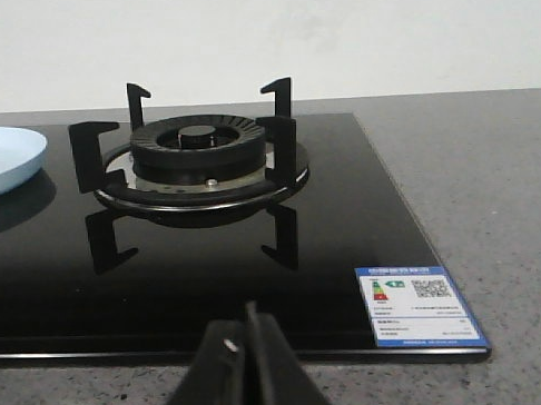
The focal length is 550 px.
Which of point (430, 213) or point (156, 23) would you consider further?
point (156, 23)

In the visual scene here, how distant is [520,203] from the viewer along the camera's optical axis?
1.277 ft

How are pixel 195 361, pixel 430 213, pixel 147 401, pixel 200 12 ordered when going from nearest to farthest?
pixel 195 361 → pixel 147 401 → pixel 430 213 → pixel 200 12

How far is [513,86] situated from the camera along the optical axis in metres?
0.702

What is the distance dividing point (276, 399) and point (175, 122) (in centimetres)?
41.7

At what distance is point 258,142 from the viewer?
0.419 m

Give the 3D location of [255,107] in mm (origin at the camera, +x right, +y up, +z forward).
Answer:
(-19, 117, 677)

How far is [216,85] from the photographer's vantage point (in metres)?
0.696

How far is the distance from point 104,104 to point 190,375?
2.195ft

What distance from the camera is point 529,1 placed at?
2.158 feet

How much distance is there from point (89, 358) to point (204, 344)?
0.526 feet

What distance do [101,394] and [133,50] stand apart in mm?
537

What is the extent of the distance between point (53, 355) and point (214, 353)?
6.79 inches

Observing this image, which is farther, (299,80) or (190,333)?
(299,80)

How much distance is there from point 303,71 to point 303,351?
507mm

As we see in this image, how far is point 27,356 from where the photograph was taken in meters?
0.239

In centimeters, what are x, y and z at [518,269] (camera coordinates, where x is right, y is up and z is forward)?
(13.3, -3.6, 30.8)

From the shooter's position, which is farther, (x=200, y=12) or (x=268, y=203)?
(x=200, y=12)

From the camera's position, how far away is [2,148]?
49.2cm

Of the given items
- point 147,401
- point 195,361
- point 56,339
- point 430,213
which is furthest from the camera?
point 430,213

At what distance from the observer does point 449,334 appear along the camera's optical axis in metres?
0.243

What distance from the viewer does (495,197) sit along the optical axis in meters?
0.400

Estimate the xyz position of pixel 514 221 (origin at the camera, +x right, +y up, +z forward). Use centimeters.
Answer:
(15.5, -1.3, 36.3)
